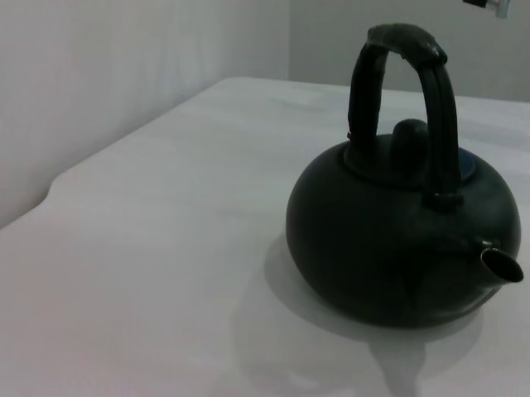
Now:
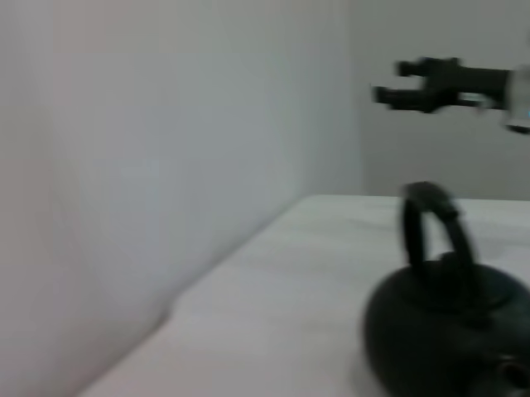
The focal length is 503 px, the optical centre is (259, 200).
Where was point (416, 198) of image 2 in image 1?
[382, 43]
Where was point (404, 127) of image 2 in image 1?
[338, 10]
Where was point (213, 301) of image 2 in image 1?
[110, 180]
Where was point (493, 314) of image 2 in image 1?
[461, 192]
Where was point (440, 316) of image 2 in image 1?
[396, 193]
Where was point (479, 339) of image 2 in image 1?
[442, 221]
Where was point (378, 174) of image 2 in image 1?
[305, 63]
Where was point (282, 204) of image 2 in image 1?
[199, 80]
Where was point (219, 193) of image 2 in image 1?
[122, 52]
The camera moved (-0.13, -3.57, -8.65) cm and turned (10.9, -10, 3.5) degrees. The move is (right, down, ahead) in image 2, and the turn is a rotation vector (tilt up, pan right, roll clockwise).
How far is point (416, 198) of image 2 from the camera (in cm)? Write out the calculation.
Same point in image 1: (382, 43)
Lens distortion: small
Without the rotation = (382, 43) rotated by (-10.9, 10, -3.5) degrees = (465, 128)
Parallax in y = 128 − 198 = -70 px
Pixels from centre = 128 − 200 = -72 px
Depth = (focal length × move down − pixels from centre × move ahead) ÷ parallax = (503 × (-3.57) − (-72) × (-8.65)) ÷ (-70) = (-1795.71 − 622.8) ÷ (-70) = -2418.51 ÷ (-70) = 34.6 cm
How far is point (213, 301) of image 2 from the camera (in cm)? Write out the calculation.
Same point in image 1: (110, 180)
Lens distortion: small
Without the rotation = (110, 180) rotated by (-10.9, 10, -3.5) degrees = (203, 282)
Parallax in y = 282 − 301 = -19 px
Pixels from centre = 282 − 200 = 82 px
Depth = (focal length × move down − pixels from centre × move ahead) ÷ parallax = (503 × (-3.57) − 82 × (-8.65)) ÷ (-19) = (-1795.71 − (-709.3)) ÷ (-19) = -1086.41 ÷ (-19) = 57.2 cm
